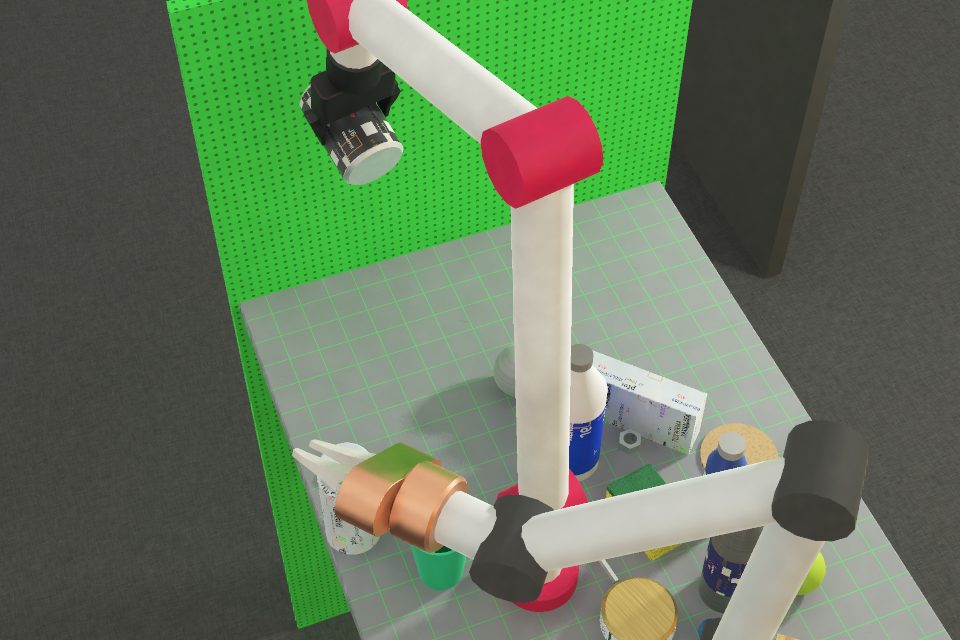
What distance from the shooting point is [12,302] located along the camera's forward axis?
3.149 m

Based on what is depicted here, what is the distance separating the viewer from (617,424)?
71.59 inches

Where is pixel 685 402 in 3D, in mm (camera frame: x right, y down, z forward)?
(243, 98, 1746)

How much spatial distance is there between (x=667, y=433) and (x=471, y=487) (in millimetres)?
246

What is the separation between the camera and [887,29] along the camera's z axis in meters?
3.697

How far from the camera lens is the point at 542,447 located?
4.755 feet

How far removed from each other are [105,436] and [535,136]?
78.00 inches

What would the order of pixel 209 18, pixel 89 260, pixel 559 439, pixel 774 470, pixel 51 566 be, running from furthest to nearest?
pixel 89 260
pixel 51 566
pixel 209 18
pixel 559 439
pixel 774 470

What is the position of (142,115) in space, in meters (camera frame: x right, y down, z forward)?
(-0.800, -0.485, 3.500)

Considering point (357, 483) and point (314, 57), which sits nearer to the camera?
point (357, 483)

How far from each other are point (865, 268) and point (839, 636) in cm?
168.9

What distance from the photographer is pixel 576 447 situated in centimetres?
171.4

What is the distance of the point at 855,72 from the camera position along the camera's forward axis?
11.810 ft

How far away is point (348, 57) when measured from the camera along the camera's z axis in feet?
4.747

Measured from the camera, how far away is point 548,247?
1242mm

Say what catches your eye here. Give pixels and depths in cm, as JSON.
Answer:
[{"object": "box", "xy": [651, 404], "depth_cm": 175.6}]

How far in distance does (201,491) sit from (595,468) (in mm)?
1285

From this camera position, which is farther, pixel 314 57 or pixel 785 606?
pixel 314 57
